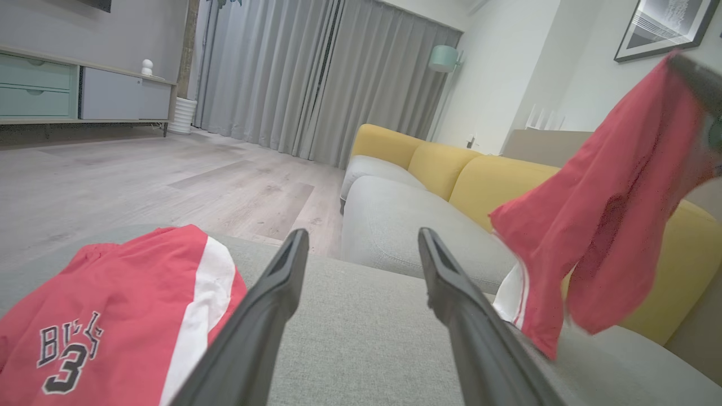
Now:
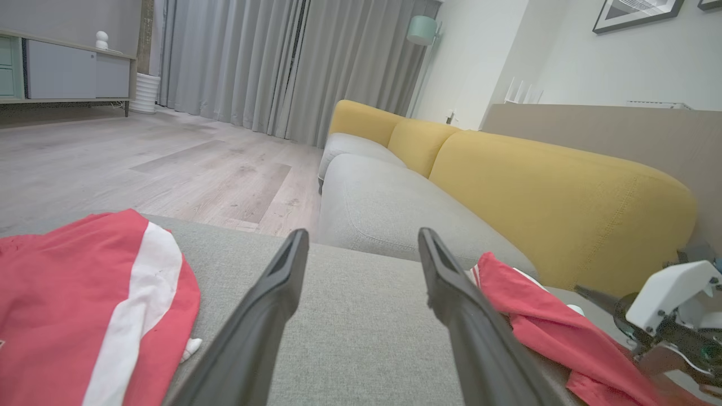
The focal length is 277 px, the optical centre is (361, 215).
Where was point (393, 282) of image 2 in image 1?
[416, 300]
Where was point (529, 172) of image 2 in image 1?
hidden
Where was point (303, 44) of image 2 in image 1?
[329, 72]
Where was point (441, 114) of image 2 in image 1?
[461, 138]
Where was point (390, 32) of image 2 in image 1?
[412, 60]
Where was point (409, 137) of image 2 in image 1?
[429, 160]
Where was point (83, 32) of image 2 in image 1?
[129, 59]
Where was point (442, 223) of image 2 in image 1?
[461, 244]
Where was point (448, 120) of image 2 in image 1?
[468, 145]
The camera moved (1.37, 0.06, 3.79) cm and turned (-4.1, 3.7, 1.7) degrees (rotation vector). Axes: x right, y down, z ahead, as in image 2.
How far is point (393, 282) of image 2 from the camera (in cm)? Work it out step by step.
Same point in image 1: (416, 300)
Lens distortion: small
Corrected for the turn = (416, 300) rotated by (4.1, -3.7, -1.7) degrees = (399, 277)
Parallax in x = 399 - 393 = 6 px, too small to triangulate
Depth ≈ 38.0 cm
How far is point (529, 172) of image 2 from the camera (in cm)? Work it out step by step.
Same point in image 1: hidden, so can't triangulate
Depth ≈ 93.6 cm
